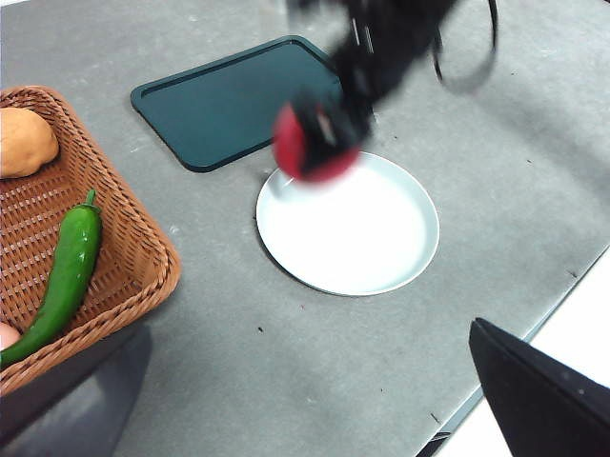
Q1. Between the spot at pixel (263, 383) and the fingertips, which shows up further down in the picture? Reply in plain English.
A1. The spot at pixel (263, 383) is further down in the picture.

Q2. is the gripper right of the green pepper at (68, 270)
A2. Yes

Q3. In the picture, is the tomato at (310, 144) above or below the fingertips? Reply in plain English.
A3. The tomato at (310, 144) appears above the fingertips in the picture.

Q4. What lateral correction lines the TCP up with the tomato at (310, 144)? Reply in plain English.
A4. The side offset from the fingertips to the tomato at (310, 144) works out to 0.3 centimetres to the left.

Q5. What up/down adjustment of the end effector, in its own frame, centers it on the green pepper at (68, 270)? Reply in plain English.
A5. In the end effector's frame, the vertical correction needed to align with the green pepper at (68, 270) is 8.3 centimetres down.

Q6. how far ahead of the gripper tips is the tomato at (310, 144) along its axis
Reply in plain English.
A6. The forward distance from the fingertips along the tool axis to the tomato at (310, 144) is 27.6 centimetres.

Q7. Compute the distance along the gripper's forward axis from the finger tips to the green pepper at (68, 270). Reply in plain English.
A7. The forward offset of the green pepper at (68, 270) from the gripper's fingertips along the tool axis is 21.2 centimetres.

